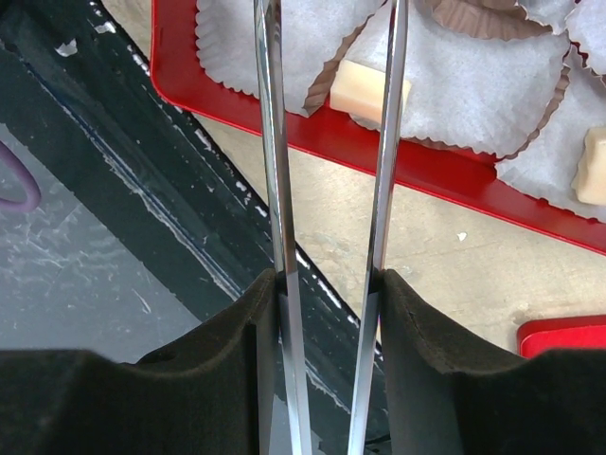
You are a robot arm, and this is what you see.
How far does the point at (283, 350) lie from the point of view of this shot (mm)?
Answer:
136
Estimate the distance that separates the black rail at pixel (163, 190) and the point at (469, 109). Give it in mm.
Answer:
191
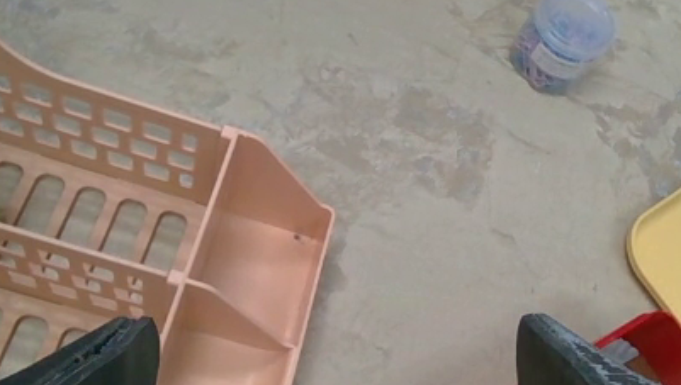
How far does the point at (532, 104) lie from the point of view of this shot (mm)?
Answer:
531
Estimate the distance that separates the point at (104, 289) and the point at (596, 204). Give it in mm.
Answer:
330
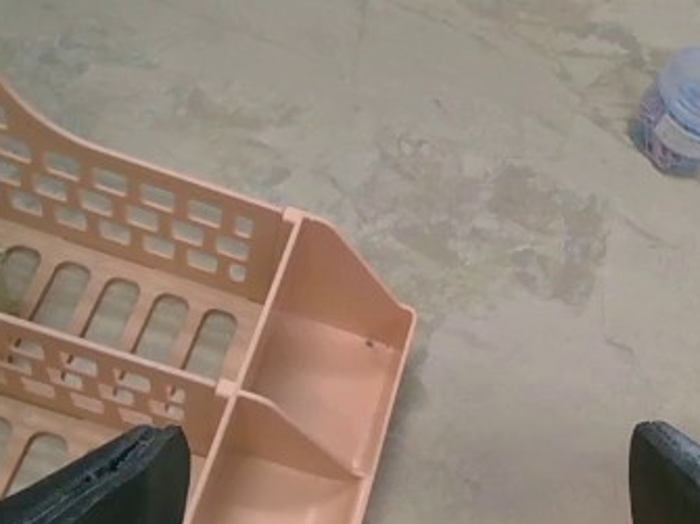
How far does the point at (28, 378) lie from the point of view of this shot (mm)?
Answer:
373
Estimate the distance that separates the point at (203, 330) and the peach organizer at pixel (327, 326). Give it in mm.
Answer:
58
